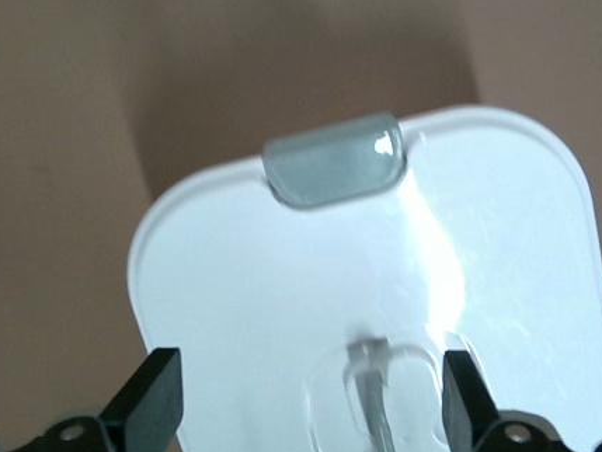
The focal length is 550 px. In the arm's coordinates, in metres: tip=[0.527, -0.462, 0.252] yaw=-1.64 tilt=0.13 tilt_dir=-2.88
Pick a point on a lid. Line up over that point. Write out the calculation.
Lid: pixel (310, 301)
Spot straight below the gripper: (315, 266)
Offset right in the image ≈ -0.003 m
Offset up in the image ≈ -0.018 m
Image right, in the arm's axes = (cos(yaw), sin(yaw)) = (cos(-1.64), sin(-1.64)) = (-0.069, -0.998)
Image up, in the arm's axes = (-sin(yaw), cos(yaw)) = (0.998, -0.069)
Move = offset right × image right + offset up × image up = -0.003 × (-0.069, -0.998) + (-0.018) × (0.998, -0.069) = (-0.018, 0.004) m
Target = tip + move = (0.527, -0.462) + (-0.018, 0.004) = (0.509, -0.458) m
Length of the move = √((-0.018)² + 0.004²) = 0.018 m
Lined up already (within 0.02 m)? 0.018 < 0.02, so yes
